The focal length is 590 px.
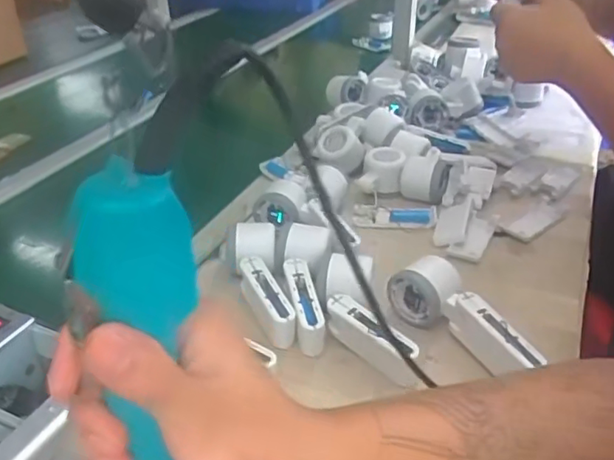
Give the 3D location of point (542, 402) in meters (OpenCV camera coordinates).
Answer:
(0.134, 0.099, 0.339)

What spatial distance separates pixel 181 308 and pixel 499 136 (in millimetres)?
828

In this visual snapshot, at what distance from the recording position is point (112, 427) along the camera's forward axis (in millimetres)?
253

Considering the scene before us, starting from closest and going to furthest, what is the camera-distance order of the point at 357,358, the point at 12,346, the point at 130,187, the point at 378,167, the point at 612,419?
the point at 130,187
the point at 612,419
the point at 12,346
the point at 357,358
the point at 378,167

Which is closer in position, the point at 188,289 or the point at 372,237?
the point at 188,289

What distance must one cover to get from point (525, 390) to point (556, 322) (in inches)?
11.33

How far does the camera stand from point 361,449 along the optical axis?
0.30 meters

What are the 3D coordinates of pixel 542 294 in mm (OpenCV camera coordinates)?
(254, 70, 644)

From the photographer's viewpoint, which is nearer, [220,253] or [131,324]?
[131,324]

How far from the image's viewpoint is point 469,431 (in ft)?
1.06

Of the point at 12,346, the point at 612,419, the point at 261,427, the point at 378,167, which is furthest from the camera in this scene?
the point at 378,167

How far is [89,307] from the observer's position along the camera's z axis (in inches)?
8.76

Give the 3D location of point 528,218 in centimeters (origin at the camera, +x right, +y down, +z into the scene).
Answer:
(28.5, -1.5, 76.8)

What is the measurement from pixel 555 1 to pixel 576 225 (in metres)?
0.28

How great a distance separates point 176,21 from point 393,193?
1225mm

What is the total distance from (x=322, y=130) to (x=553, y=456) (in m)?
0.66

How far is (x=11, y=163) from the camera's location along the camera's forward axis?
983mm

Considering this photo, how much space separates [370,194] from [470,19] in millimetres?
1043

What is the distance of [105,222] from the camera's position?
208 millimetres

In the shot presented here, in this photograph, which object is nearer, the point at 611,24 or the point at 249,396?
the point at 249,396

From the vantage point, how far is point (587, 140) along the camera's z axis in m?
0.98

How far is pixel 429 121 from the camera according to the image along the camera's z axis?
0.97 meters

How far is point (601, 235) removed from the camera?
80.6 cm
